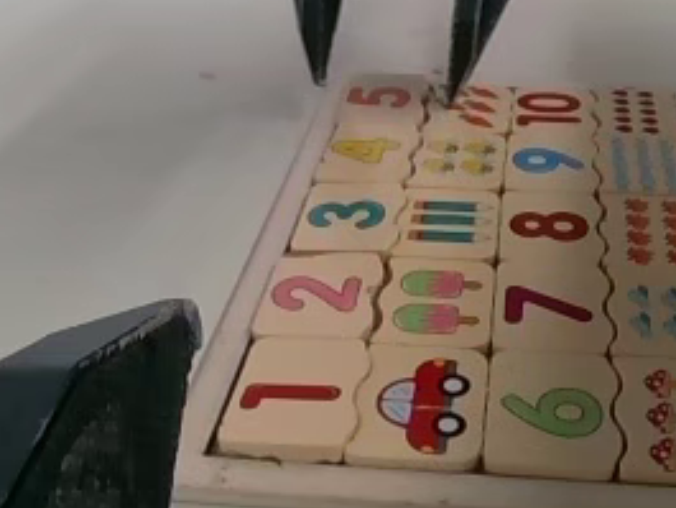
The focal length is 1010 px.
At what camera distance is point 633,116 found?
1.065 ft

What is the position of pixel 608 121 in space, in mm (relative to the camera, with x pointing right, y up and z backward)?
(89, 44, -323)

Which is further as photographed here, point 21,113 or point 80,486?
point 21,113

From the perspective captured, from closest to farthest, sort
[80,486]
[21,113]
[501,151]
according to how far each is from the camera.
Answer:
[80,486], [501,151], [21,113]

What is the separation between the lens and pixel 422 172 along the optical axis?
30.0cm

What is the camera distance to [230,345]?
0.240 m

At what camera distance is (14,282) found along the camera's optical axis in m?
0.269

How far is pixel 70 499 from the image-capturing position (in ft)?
0.237

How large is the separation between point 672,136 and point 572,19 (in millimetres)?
113

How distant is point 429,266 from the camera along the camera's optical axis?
0.852 feet

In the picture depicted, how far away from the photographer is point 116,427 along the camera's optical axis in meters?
0.081

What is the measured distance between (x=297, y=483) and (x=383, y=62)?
21.3 cm

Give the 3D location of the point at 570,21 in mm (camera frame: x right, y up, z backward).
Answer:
(96, 96, -408)

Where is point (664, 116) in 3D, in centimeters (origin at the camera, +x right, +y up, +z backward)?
(10.9, 4.6, -32.6)

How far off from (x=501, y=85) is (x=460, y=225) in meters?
0.105

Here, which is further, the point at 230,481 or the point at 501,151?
the point at 501,151

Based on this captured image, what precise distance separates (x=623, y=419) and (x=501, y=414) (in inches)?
1.02

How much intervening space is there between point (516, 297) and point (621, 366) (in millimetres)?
33

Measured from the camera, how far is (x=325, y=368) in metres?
0.229

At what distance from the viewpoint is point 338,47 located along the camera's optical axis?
39.5 centimetres

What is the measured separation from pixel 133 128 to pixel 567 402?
0.613ft

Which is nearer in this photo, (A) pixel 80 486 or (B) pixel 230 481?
(A) pixel 80 486

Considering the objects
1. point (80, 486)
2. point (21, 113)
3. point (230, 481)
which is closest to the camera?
point (80, 486)
